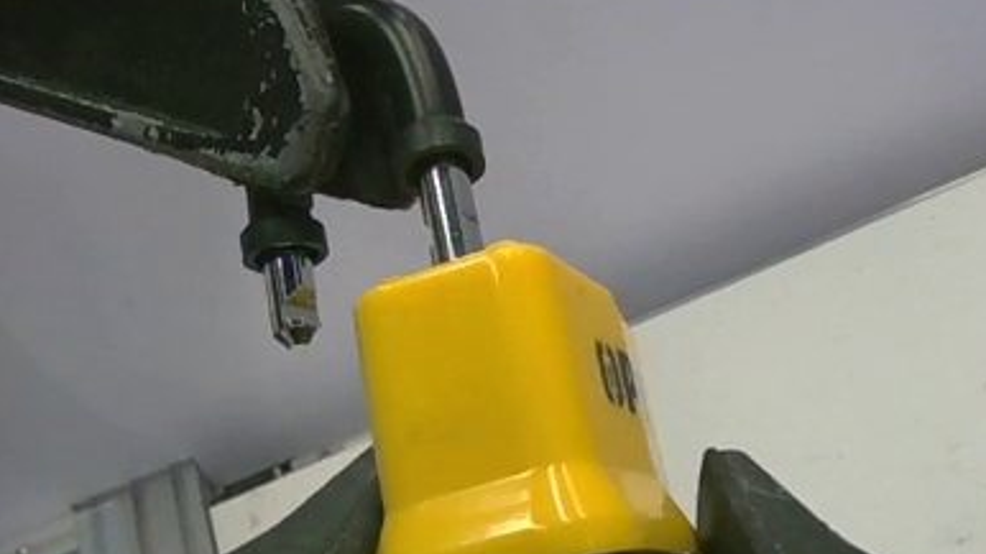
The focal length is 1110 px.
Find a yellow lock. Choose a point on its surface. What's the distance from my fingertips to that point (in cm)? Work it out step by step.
Where the fingertips would meet: pixel (556, 471), depth ≈ 14.9 cm
Yellow lock: pixel (501, 381), depth ≈ 11.1 cm
Forward = object depth - fingertip depth = 11.1 - 14.9 = -3.8 cm
Right of the fingertips ≈ -0.5 cm
Down from the fingertips ≈ -1.4 cm
Straight-line distance = sqrt(forward^2 + right^2 + down^2) = sqrt((-3.8)^2 + (-0.5)^2 + (-1.4)^2) = 4.1 cm
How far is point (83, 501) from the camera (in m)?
0.805
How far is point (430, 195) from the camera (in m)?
0.125
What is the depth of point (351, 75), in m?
0.134
